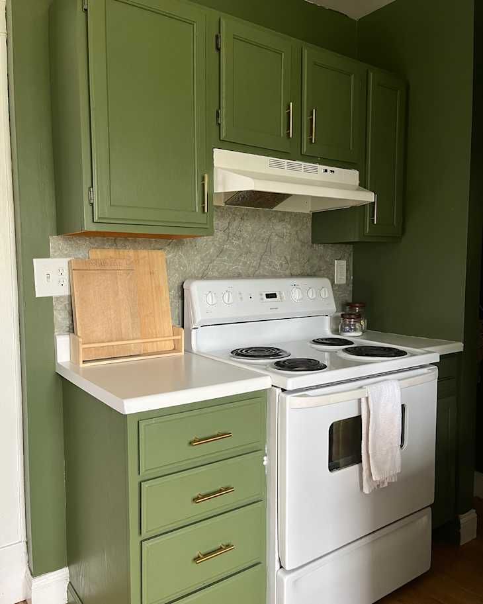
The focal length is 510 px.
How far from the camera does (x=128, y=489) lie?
1.43m

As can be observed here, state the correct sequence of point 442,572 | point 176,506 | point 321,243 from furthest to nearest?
point 321,243 > point 442,572 > point 176,506

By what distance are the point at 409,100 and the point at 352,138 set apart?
46cm

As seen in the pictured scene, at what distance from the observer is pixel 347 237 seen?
2.47m

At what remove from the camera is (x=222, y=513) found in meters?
1.61

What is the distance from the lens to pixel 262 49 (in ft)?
6.59

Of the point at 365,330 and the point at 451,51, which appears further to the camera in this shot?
the point at 365,330

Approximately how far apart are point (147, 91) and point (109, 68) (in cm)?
14

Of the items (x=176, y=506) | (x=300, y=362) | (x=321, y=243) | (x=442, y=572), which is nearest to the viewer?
(x=176, y=506)

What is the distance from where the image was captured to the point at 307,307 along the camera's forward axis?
247 centimetres

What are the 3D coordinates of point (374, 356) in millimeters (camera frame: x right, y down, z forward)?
(533, 220, 2029)

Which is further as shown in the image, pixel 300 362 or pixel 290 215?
pixel 290 215

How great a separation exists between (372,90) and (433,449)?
1.63 meters

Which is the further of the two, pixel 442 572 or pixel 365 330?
pixel 365 330

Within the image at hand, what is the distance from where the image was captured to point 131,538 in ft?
4.74

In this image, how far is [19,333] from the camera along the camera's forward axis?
1933 millimetres

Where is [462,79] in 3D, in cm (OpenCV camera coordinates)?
(99, -100, 227)

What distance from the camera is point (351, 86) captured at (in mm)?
2295

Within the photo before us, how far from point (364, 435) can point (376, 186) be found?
4.01 feet

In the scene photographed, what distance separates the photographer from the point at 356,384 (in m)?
1.84

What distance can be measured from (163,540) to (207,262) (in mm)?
1202

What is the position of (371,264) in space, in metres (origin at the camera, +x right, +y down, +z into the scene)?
(0.70, -0.20, 2.75)

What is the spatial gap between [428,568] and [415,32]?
2.45m
